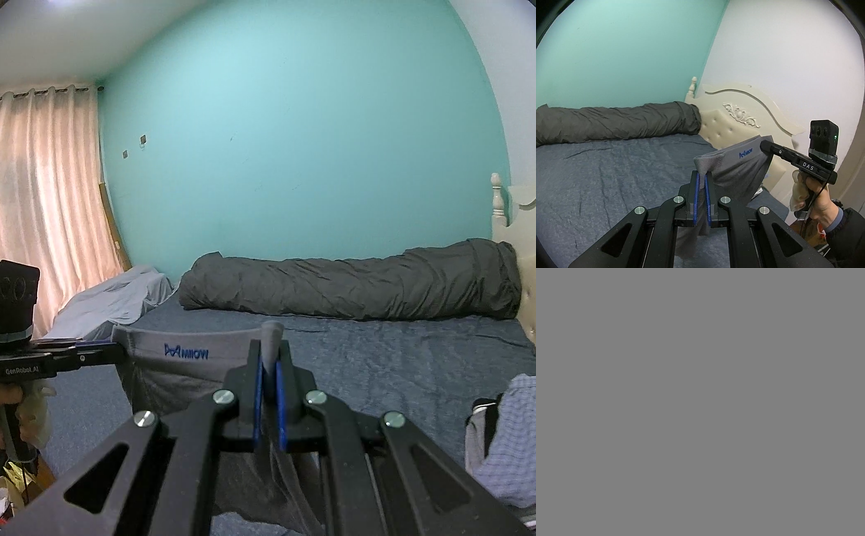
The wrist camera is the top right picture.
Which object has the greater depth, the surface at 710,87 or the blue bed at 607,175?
surface at 710,87
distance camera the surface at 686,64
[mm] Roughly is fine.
1131
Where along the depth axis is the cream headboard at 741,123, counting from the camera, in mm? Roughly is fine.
934
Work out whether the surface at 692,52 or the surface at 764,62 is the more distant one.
surface at 692,52
